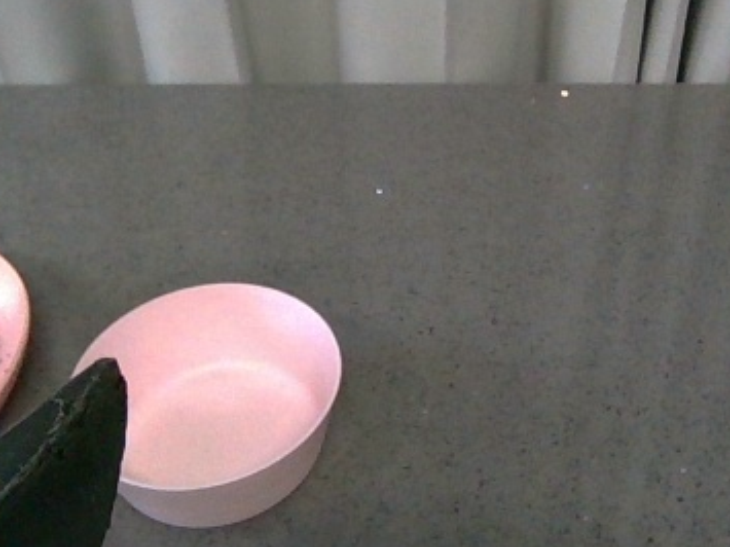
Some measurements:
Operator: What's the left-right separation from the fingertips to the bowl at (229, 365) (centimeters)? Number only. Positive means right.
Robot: -9.5
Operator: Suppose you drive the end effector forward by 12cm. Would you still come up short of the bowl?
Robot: Yes.
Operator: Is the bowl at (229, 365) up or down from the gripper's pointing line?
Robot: down
